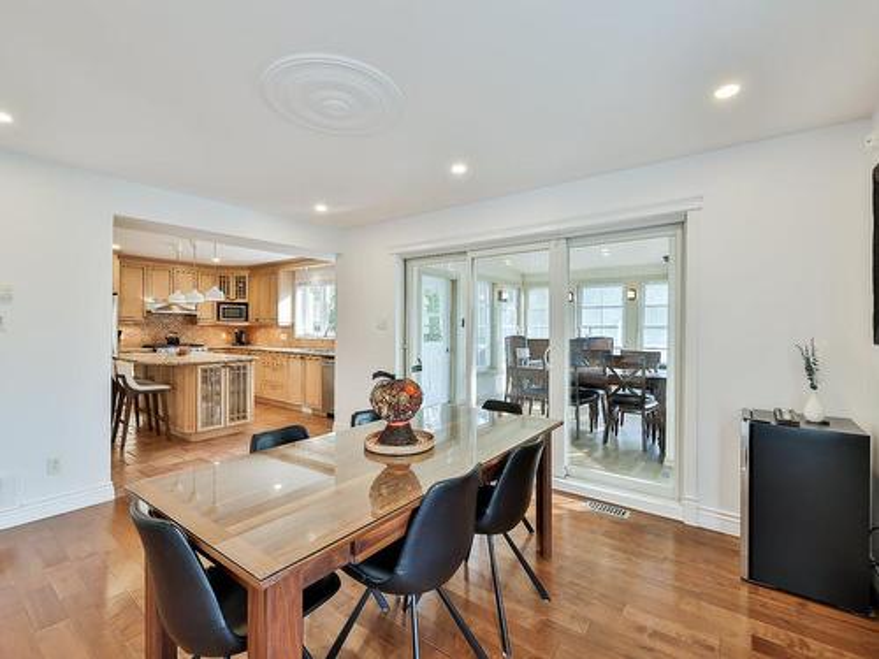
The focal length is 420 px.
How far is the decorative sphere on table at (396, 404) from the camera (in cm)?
196.7
